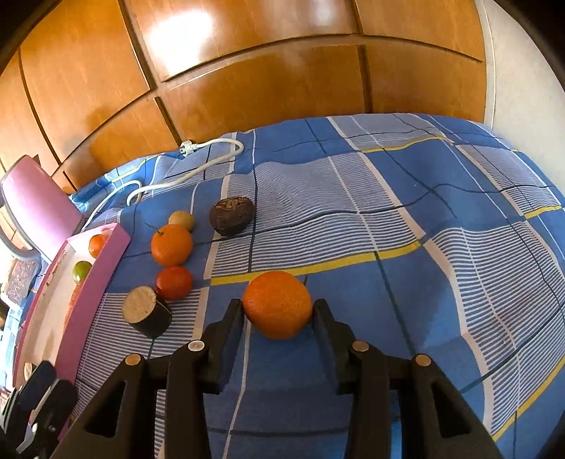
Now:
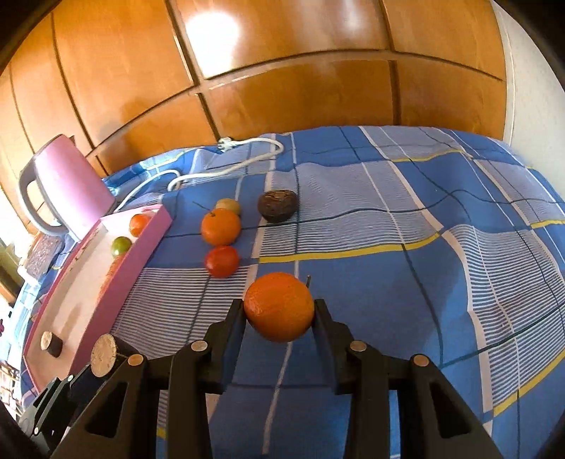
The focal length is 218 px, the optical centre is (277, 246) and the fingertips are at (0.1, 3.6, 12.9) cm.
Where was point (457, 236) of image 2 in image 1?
[442, 245]
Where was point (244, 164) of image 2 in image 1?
[201, 169]
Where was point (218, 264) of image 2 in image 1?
[170, 287]
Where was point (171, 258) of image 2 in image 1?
[129, 281]
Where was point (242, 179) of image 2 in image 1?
[196, 187]
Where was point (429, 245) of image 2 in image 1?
[408, 255]
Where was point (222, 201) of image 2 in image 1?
[176, 214]
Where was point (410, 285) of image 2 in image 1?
[385, 306]
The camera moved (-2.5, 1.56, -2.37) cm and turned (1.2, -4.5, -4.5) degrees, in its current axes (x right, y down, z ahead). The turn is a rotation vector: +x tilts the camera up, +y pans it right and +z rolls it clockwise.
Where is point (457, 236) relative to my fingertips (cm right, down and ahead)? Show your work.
In image 1: (442, 245)
Lens distortion: too large to triangulate
Depth ≈ 13.7 cm
Right of the camera ≈ 15.1 cm
Down from the camera ≈ -0.9 cm
Offset = (right, down, depth) - fingertips = (15.1, -0.9, 13.7) - (0.1, 3.6, 12.9) = (15.0, -4.5, 0.8) cm
If I closed now, would that point be between the fingertips? no
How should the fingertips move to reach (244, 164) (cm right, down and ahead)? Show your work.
In image 1: (201, 169)
Lens distortion: too large to triangulate
Depth ≈ 29.8 cm
Right of the camera ≈ -4.8 cm
Down from the camera ≈ -12.0 cm
Offset = (right, down, depth) - fingertips = (-4.8, -12.0, 29.8) - (0.1, 3.6, 12.9) = (-4.9, -15.6, 16.9) cm
If I closed now, would that point be between the fingertips? no
